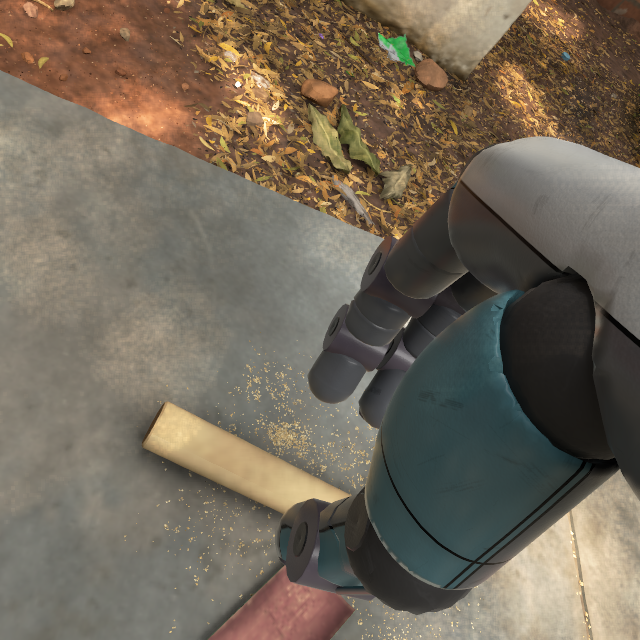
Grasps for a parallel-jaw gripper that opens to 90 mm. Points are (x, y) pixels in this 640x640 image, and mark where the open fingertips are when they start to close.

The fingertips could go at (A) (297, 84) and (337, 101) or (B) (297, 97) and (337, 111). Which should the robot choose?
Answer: A

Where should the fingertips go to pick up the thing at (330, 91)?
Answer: [[299, 79], [333, 108]]

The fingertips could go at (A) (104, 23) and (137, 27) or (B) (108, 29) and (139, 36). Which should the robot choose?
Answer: B

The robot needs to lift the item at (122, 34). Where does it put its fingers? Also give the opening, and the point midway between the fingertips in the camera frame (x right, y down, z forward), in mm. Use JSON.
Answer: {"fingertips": [[112, 31], [135, 36]], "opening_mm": 38, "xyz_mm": [-337, -492, 1035]}

